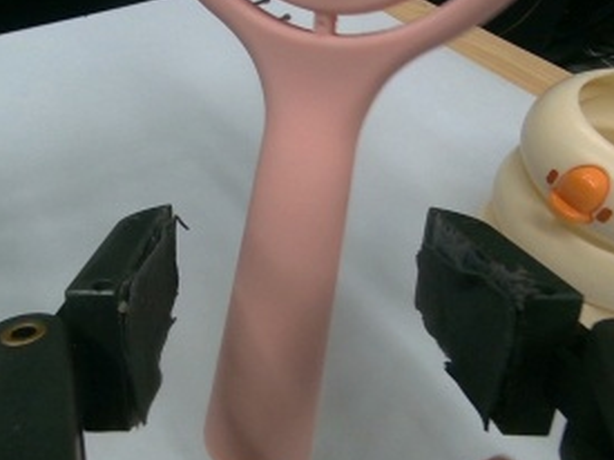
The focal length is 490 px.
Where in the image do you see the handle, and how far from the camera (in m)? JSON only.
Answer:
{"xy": [302, 173], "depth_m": 0.107}

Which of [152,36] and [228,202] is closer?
[228,202]

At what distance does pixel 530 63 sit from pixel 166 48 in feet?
1.089

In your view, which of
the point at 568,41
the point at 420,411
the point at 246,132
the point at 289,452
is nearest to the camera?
the point at 289,452

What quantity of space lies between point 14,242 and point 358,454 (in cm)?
20.2

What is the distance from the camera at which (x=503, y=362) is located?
3.06 inches

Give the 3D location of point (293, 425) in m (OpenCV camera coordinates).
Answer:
(-0.004, 0.049, 0.123)

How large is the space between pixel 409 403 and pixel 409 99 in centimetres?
23.8

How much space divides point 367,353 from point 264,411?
0.386ft

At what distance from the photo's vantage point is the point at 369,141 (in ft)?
1.104

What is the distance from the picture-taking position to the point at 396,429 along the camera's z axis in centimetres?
20.9

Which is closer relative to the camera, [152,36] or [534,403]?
[534,403]

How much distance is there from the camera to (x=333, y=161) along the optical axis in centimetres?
10.7

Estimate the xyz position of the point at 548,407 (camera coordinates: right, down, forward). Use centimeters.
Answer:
(3.7, 2.7, 8.0)

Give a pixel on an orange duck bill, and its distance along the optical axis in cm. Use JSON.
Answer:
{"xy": [577, 193], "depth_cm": 18.8}

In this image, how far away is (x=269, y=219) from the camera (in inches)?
4.33

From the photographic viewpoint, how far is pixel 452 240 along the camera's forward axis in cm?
9.3

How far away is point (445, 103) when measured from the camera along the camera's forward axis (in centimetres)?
37.6

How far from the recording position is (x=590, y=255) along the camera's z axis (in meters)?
0.202
